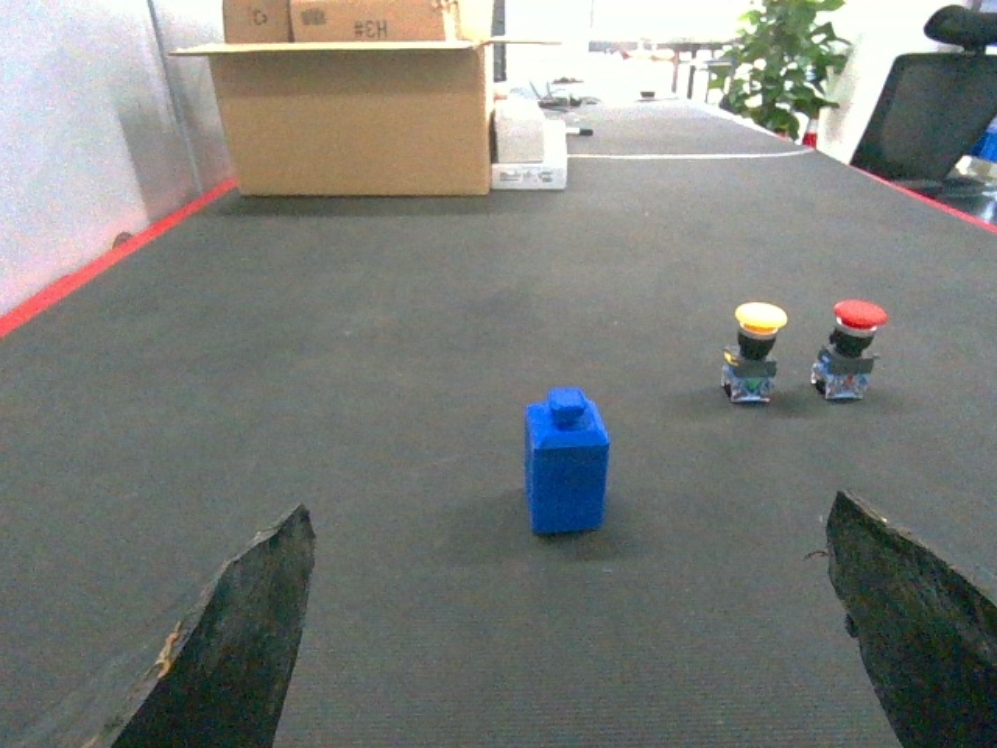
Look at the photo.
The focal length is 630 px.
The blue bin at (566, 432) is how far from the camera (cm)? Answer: 37.4 cm
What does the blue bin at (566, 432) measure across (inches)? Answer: 1.9 in
